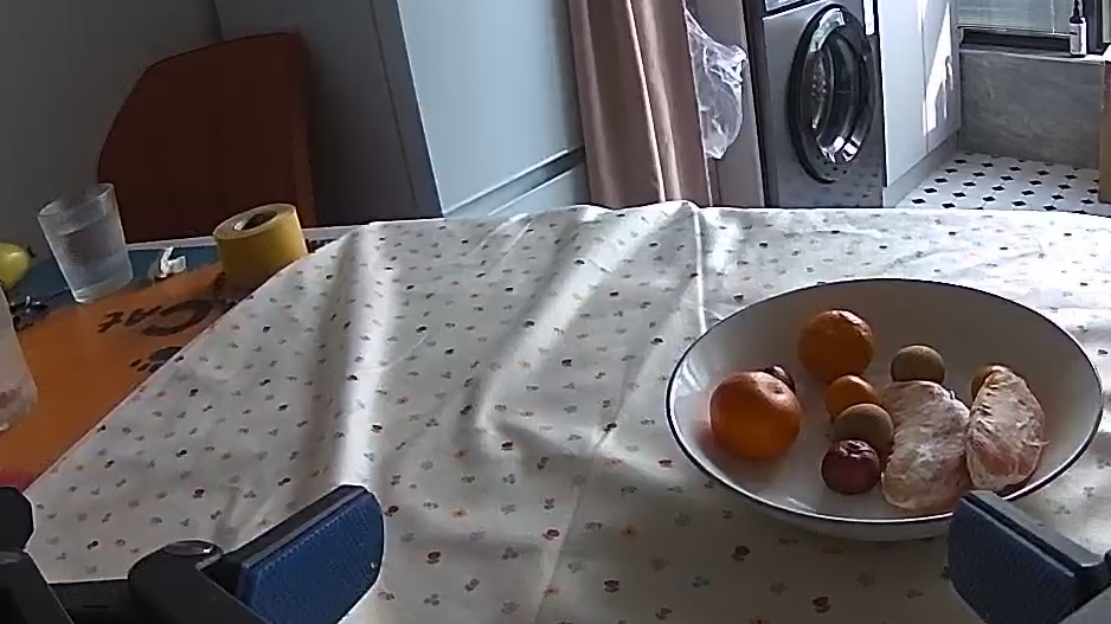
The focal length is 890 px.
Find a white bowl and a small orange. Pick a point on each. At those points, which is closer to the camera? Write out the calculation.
White bowl: at (975, 327), depth ≈ 45.7 cm
Small orange: at (751, 407), depth ≈ 39.9 cm
Depths: 39.9 < 45.7
Answer: small orange
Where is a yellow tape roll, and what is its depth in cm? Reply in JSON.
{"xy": [257, 242], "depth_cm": 70.4}
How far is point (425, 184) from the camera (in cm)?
124.0
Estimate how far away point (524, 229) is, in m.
0.74
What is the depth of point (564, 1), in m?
1.39
